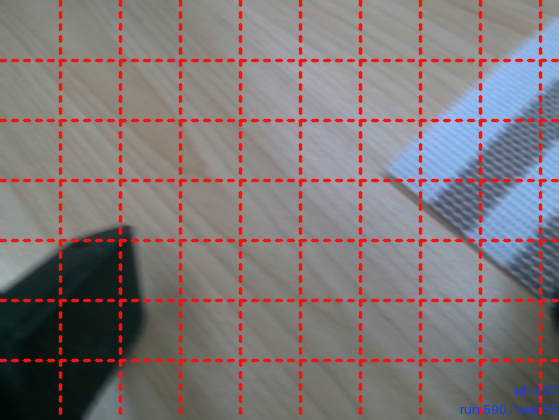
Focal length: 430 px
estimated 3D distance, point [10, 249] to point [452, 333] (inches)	4.2
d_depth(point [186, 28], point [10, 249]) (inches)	1.3
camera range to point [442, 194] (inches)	4.2
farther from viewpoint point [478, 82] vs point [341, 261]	point [478, 82]
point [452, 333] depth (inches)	3.7
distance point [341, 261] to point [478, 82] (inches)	2.7
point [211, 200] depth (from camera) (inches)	4.4
